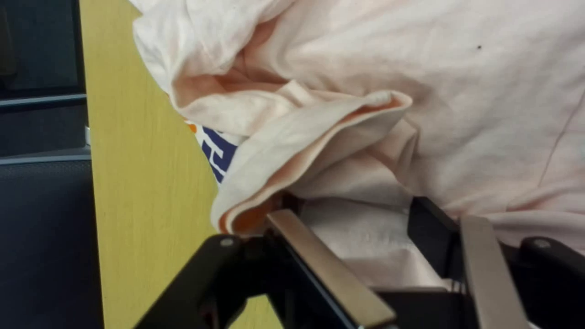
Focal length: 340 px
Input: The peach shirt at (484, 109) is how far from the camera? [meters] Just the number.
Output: 0.140
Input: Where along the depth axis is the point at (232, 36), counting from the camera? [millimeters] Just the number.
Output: 152
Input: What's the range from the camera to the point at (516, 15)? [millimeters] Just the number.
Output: 128
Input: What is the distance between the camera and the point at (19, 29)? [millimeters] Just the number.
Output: 2183
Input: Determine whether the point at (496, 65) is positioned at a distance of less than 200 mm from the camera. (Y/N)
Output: Y
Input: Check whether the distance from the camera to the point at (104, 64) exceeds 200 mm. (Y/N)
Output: Y
